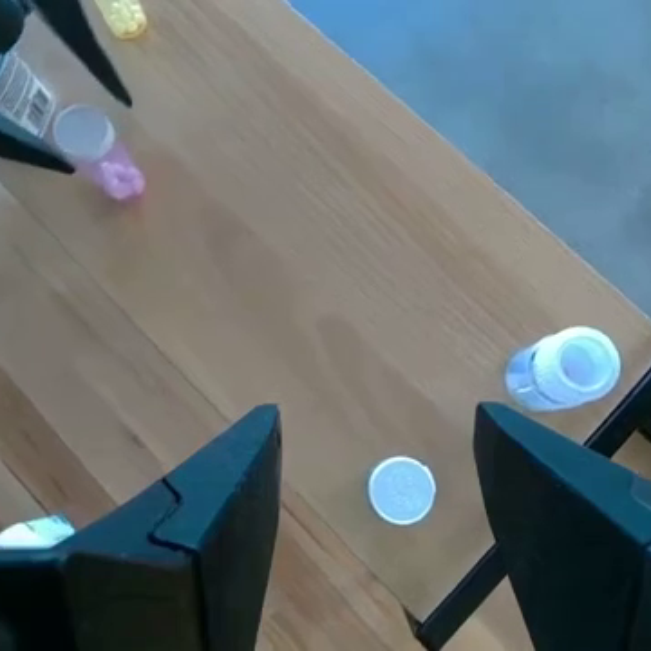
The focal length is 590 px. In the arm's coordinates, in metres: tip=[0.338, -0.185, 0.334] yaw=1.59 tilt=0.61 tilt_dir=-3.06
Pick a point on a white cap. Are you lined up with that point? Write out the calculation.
White cap: pixel (402, 485)
Spot straight below the gripper: (366, 459)
Error right in the image ≈ 0.013 m
Error up in the image ≈ -0.012 m
Image right, in the arm's axes = (cos(yaw), sin(yaw)) = (cos(1.59), sin(1.59)) = (-0.019, 1.000)
Image up, in the arm's axes = (-sin(yaw), cos(yaw)) = (-1.000, -0.019)
Move = error right × image right + error up × image up = 0.013 × (-0.019, 1.000) + (-0.012) × (-1.000, -0.019) = (0.012, 0.013) m
Goal = tip + move = (0.338, -0.185) + (0.012, 0.013) = (0.350, -0.172) m
Length of the move = √(0.012² + 0.013²) = 0.018 m
Lined up (within 0.02 m)? 0.018 < 0.02, so yes
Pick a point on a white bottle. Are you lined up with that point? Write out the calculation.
White bottle: pixel (563, 373)
Spot straight below the gripper: (366, 459)
Error right in the image ≈ 0.082 m
Error up in the image ≈ 0.033 m
Image right, in the arm's axes = (cos(yaw), sin(yaw)) = (cos(1.59), sin(1.59)) = (-0.019, 1.000)
Image up, in the arm's axes = (-sin(yaw), cos(yaw)) = (-1.000, -0.019)
Move = error right × image right + error up × image up = 0.082 × (-0.019, 1.000) + 0.033 × (-1.000, -0.019) = (-0.035, 0.081) m
Goal = tip + move = (0.338, -0.185) + (-0.035, 0.081) = (0.303, -0.104) m
Length of the move = √((-0.035)² + 0.081²) = 0.088 m
Lined up (within 0.02 m)? 0.088 ≥ 0.02, so no
